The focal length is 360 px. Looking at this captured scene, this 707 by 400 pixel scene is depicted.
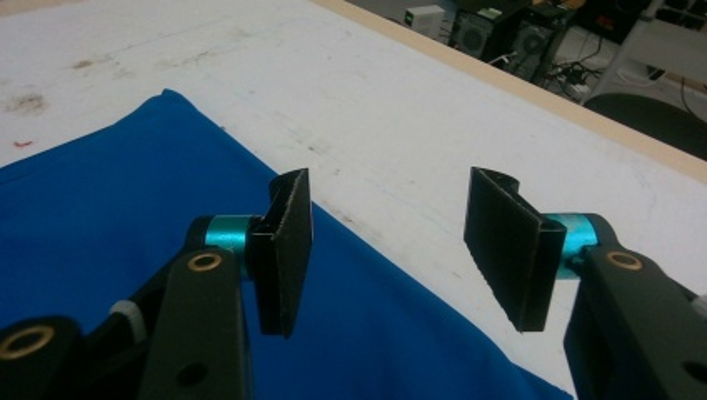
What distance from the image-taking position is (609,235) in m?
0.080

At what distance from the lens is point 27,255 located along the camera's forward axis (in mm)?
201

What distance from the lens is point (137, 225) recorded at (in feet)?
0.717

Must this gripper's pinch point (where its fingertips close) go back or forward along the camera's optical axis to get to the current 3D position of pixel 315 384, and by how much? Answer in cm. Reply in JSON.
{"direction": "forward", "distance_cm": 6.0}

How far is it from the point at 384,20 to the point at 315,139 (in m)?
0.259

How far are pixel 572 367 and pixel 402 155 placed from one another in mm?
229

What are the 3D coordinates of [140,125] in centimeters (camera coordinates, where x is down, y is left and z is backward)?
(-5.6, 16.2, -27.5)

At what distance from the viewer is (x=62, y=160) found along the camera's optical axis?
247mm

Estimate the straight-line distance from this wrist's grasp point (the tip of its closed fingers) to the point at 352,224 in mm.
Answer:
129

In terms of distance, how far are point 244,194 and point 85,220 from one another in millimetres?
94

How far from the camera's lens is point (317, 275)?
20.9 centimetres

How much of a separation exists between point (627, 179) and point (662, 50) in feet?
4.883

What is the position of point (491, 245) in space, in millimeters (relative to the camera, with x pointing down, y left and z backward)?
(12, -37, -96)

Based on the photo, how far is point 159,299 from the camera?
0.071m

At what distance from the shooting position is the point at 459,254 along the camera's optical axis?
0.233 metres

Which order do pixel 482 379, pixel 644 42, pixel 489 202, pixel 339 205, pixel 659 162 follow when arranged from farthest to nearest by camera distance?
1. pixel 644 42
2. pixel 659 162
3. pixel 339 205
4. pixel 482 379
5. pixel 489 202

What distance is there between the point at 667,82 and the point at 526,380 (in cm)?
238.6

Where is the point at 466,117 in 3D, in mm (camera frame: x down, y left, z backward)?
(-76, -105, -336)

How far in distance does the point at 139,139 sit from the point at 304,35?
0.232 meters

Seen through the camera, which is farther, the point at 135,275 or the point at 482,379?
the point at 135,275

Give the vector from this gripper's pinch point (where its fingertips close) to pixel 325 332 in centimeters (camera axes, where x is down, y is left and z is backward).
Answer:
(6.3, 2.3, -7.6)

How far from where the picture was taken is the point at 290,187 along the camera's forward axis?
3.84 inches

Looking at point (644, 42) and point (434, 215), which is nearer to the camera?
point (434, 215)

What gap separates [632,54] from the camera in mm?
1388

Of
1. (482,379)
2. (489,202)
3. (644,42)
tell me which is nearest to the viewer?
(489,202)

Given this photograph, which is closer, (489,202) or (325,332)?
(489,202)

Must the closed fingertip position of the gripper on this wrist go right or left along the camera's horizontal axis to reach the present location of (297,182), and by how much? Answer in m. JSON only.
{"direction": "left", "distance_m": 0.024}
